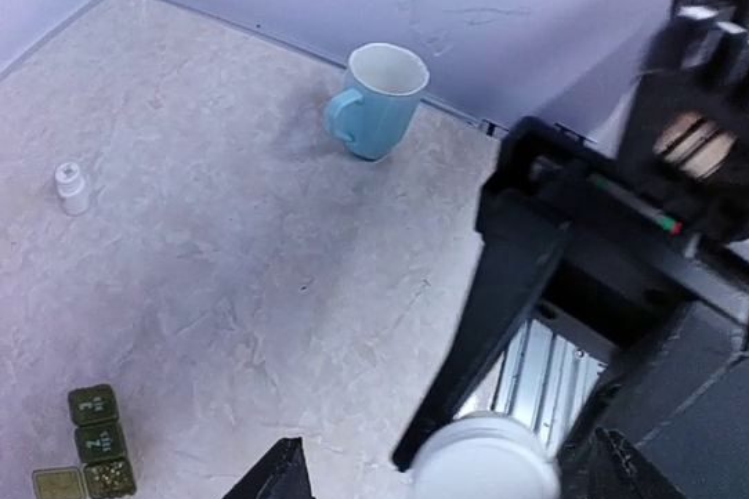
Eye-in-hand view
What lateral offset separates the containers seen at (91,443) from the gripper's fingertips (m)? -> left 0.263 m
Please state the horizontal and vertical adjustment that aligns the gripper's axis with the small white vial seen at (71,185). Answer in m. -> left 0.345 m, down 0.043 m
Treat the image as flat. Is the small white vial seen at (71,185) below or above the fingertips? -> above
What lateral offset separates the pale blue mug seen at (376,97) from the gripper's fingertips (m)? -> left 0.063 m
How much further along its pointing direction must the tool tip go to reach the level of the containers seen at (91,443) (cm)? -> around 10.9 cm
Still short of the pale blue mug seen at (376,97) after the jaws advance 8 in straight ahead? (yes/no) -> yes
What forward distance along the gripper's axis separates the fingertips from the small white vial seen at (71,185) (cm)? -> around 27.7 cm
